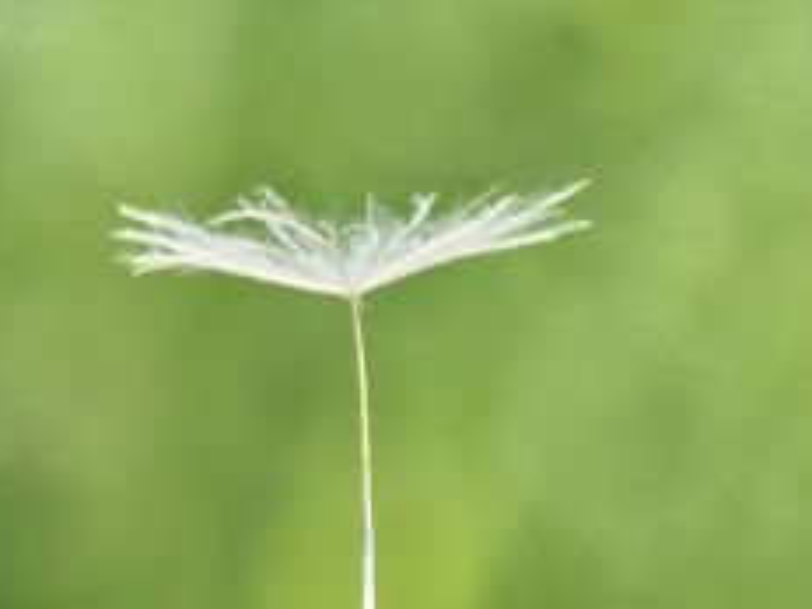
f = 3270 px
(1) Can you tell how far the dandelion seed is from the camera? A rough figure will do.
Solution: 0.09 m
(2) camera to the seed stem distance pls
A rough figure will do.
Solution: 0.09 m
